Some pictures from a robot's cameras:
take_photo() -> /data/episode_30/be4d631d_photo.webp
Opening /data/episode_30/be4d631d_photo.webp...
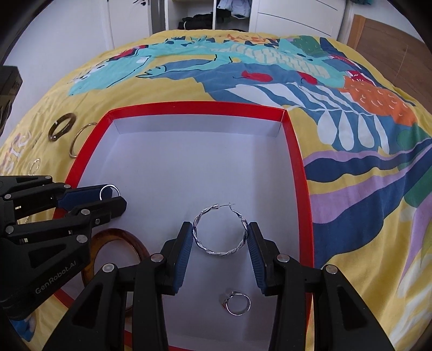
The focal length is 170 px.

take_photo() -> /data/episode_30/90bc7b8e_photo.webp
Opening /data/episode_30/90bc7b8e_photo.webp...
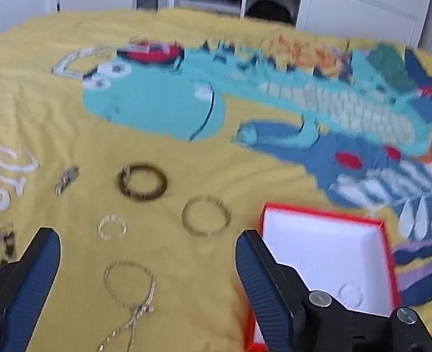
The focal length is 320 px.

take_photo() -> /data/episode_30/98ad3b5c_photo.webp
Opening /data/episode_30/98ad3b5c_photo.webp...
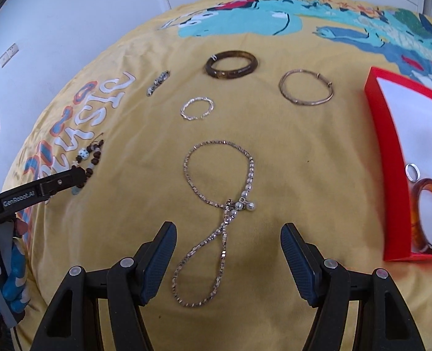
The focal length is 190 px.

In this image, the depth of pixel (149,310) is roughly 112 millimeters.
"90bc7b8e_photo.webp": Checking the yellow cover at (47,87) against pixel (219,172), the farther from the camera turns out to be the yellow cover at (47,87).
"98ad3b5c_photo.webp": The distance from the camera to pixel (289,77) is 208 millimeters.
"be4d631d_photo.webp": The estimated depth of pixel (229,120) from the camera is 164 millimeters.
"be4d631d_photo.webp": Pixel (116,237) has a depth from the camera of 114 millimeters.
